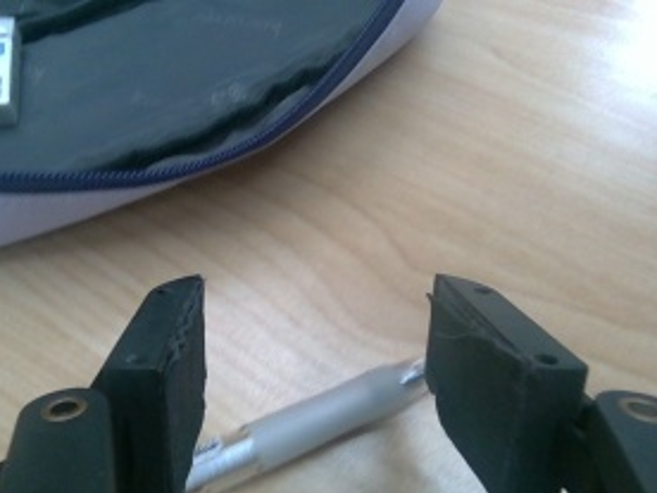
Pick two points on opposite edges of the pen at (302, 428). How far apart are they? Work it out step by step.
True size ≈ 1.0 cm
Edges: (293, 406), (311, 448)
Apparent size = √((311 − 293)² + (448 − 406)²) = 46 px
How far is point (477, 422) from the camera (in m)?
0.08
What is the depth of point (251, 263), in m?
0.16
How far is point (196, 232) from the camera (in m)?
0.16
